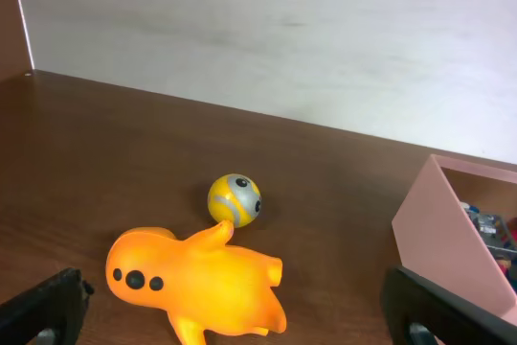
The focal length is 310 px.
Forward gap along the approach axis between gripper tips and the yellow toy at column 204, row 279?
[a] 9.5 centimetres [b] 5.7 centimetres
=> a
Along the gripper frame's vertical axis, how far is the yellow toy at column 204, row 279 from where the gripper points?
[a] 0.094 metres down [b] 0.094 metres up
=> a
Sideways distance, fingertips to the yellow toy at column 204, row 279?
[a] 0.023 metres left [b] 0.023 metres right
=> a
